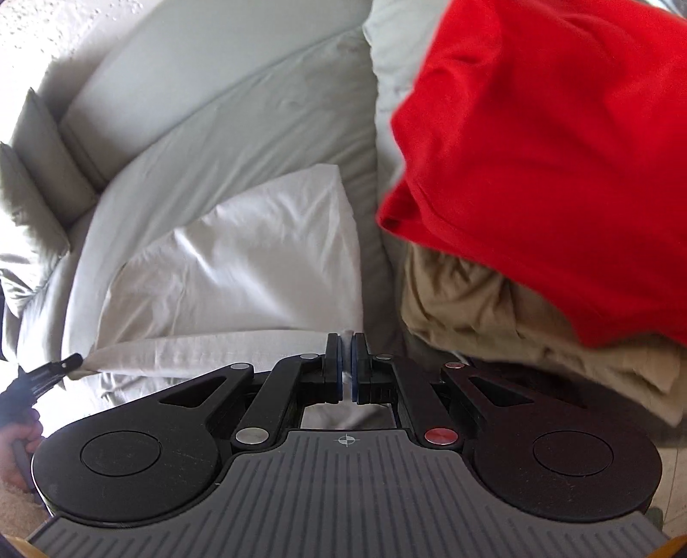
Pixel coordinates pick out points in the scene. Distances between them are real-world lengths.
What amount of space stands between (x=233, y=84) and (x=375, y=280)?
19.80 inches

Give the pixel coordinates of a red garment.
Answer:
[557, 163]

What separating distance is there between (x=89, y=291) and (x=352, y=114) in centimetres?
60.4

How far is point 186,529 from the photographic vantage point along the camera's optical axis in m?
0.032

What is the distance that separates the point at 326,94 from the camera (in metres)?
0.361

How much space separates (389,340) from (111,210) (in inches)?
27.66

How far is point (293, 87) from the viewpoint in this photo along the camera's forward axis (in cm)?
40.0

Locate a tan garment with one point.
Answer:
[494, 308]

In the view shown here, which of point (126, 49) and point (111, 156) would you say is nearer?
point (126, 49)

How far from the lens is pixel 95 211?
653mm

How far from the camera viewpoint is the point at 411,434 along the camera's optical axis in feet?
0.194

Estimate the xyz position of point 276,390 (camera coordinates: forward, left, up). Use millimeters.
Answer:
(77, 18, -28)

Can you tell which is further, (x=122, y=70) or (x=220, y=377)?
(x=122, y=70)

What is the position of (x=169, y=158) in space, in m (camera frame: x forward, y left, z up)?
(0.505, 0.336, 0.227)

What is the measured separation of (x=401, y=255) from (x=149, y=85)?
652mm

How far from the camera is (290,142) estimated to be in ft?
1.159

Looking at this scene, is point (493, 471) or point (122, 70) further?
point (122, 70)

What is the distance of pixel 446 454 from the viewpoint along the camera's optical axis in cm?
5.2

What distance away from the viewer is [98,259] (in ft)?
1.724
